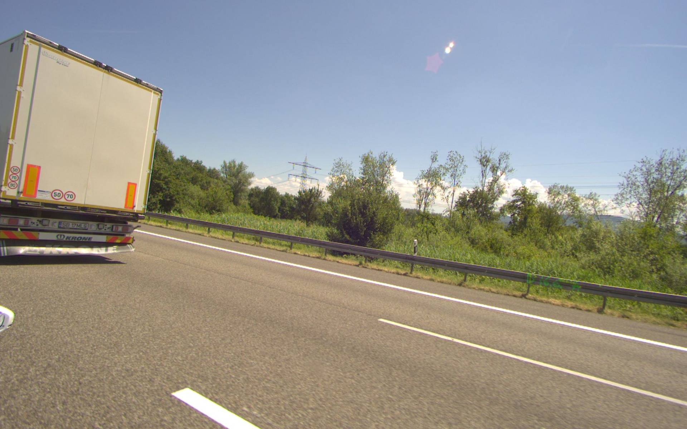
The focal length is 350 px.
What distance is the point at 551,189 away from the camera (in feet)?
139

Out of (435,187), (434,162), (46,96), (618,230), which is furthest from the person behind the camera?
(434,162)

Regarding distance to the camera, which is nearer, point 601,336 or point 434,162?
point 601,336

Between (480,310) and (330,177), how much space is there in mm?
39048

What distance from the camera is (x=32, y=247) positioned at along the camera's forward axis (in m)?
5.76

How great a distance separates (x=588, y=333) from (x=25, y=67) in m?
11.4

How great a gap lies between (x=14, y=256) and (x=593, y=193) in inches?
1883

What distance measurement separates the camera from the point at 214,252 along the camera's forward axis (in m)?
12.8

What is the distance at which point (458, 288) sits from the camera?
11.6 meters

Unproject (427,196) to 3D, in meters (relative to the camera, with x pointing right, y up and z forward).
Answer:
(10.56, 3.40, 45.27)

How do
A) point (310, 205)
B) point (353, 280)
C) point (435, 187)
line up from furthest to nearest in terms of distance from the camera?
point (310, 205)
point (435, 187)
point (353, 280)

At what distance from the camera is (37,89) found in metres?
5.61

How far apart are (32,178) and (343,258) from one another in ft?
41.0

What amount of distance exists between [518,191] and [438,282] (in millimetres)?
36057

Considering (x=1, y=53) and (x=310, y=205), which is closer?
(x=1, y=53)

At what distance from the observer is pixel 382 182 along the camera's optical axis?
45.7 metres

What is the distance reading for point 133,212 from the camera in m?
6.96

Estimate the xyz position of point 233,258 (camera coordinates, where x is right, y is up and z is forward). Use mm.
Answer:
(-3710, -1088, 11719)

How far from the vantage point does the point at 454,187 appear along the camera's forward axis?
134 ft

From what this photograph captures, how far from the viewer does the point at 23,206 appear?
554 centimetres

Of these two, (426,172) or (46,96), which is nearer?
(46,96)

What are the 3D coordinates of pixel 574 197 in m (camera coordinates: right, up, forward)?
(25.75, 2.87, 39.56)

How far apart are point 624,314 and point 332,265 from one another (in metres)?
9.11
